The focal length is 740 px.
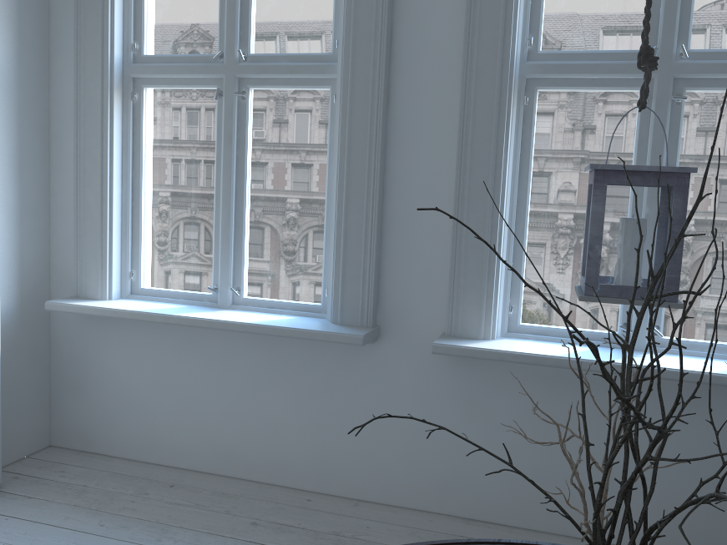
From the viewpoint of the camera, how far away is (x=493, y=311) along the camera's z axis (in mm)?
2848

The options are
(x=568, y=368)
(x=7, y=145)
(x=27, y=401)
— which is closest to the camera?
(x=568, y=368)

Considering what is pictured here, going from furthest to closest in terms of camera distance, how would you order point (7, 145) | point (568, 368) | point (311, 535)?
1. point (7, 145)
2. point (311, 535)
3. point (568, 368)

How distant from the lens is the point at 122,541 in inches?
105

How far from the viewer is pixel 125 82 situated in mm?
3292

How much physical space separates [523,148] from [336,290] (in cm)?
92

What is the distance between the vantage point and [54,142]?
3397 mm

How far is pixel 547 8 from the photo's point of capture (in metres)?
2.80

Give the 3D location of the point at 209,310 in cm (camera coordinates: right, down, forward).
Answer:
(-66, 17, 318)

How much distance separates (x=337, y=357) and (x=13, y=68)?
1.86 m

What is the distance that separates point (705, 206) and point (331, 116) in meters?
1.48

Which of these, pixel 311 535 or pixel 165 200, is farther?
pixel 165 200

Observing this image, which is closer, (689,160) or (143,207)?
(689,160)

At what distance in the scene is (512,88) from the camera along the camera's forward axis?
276cm

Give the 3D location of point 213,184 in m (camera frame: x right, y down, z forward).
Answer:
(-0.67, -0.39, 3.27)

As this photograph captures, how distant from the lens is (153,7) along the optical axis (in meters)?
3.27

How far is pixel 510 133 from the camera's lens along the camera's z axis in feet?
9.18

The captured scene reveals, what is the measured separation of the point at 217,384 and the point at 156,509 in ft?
1.93

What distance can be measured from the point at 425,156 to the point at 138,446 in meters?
1.88

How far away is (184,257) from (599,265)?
2121mm

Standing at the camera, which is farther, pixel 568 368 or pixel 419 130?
pixel 419 130

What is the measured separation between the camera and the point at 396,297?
3.00m

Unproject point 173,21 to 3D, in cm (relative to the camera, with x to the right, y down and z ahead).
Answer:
(-84, -111, 325)
